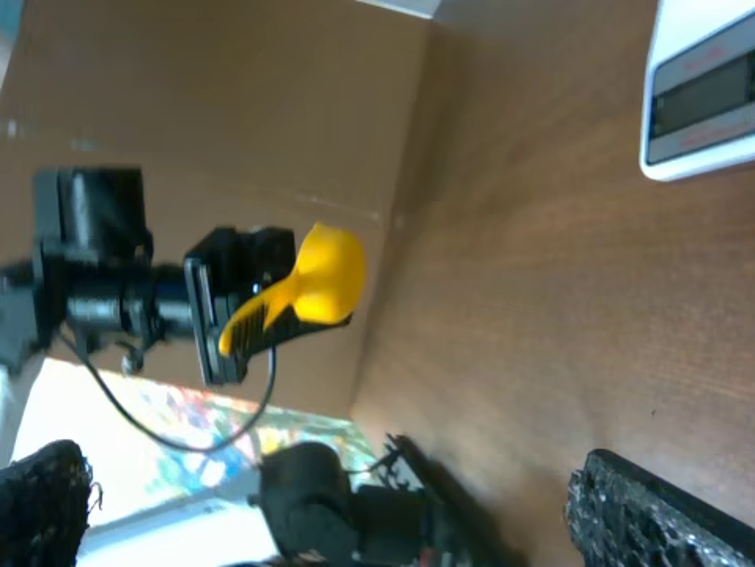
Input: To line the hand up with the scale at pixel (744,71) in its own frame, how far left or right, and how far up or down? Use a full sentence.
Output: The in-plane displacement from the gripper axis to the scale at pixel (744,71) amounts to 0.181 m right and 0.063 m up.
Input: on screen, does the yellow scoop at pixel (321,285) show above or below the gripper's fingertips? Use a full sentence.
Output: In the 2D image, the yellow scoop at pixel (321,285) is above the gripper's fingertips.
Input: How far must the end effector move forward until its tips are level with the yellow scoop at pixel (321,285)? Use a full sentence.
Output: Looking down the gripper's axis, the fingertips are behind the yellow scoop at pixel (321,285) by 0.222 m.
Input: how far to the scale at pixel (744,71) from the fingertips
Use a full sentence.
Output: The Euclidean distance from the gripper fingertips to the scale at pixel (744,71) is 0.258 m.
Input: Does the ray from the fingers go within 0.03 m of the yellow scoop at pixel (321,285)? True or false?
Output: False
